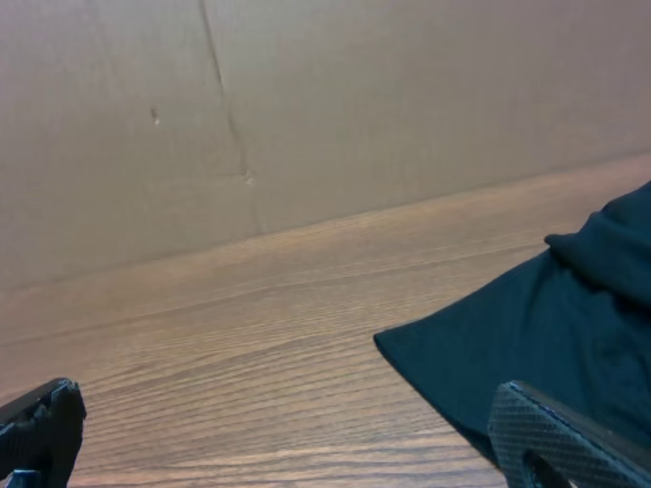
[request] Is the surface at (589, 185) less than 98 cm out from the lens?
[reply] Yes
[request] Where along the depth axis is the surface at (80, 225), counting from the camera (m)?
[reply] Around 0.633 m
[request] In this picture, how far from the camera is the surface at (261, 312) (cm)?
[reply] Around 46.4 cm
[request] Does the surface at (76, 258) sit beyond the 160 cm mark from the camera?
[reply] No
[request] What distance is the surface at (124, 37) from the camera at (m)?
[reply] Around 0.528 m
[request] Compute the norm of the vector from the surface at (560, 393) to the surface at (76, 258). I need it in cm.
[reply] Around 65.4 cm
